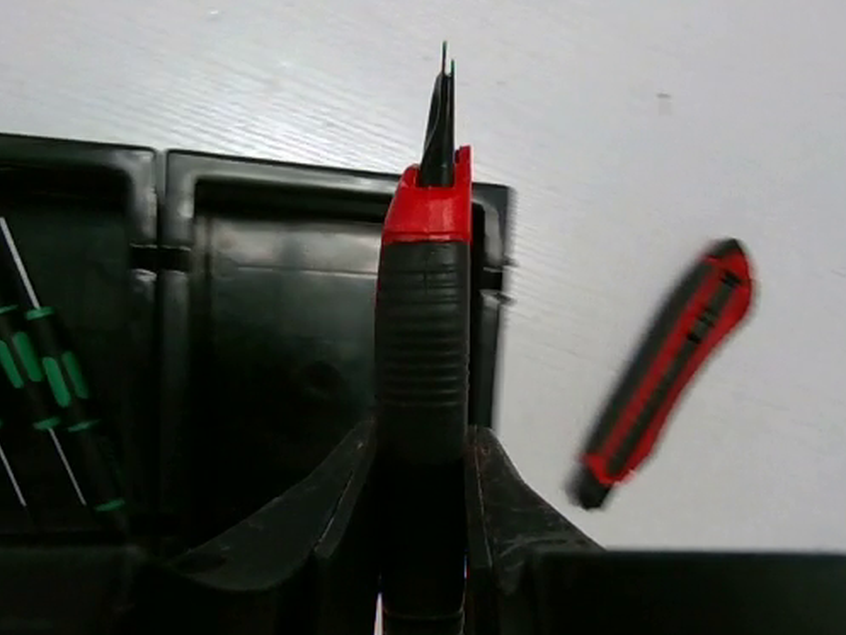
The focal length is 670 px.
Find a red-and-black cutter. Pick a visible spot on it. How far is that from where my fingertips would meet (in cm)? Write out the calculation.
Where the fingertips would meet: at (426, 442), depth: about 14.9 cm
Red-and-black cutter: at (424, 327), depth: about 11.7 cm
Ahead = object depth - fingertip depth = 11.7 - 14.9 = -3.2 cm
Right of the fingertips: about 0.1 cm
Down from the fingertips: about -2.4 cm
Straight-line distance = sqrt(ahead^2 + right^2 + down^2) = sqrt((-3.2)^2 + 0.1^2 + (-2.4)^2) = 4.0 cm
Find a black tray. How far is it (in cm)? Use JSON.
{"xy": [259, 225], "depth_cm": 29.2}
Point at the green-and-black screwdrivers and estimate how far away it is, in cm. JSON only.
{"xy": [4, 361], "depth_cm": 26.2}
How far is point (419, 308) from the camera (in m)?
0.117
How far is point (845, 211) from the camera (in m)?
0.383
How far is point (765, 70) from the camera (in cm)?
35.5
